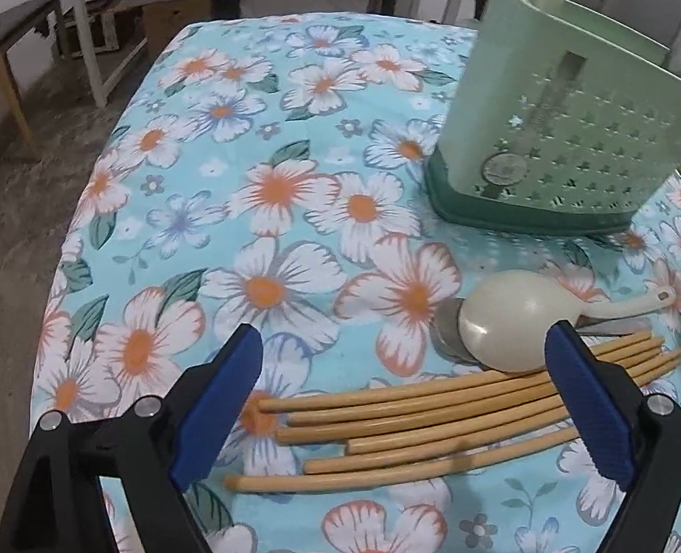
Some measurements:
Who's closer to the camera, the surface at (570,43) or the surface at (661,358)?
surface at (570,43)
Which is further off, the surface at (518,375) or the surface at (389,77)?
surface at (389,77)
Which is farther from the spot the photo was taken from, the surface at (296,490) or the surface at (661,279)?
surface at (661,279)
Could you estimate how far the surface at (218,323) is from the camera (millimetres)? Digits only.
172
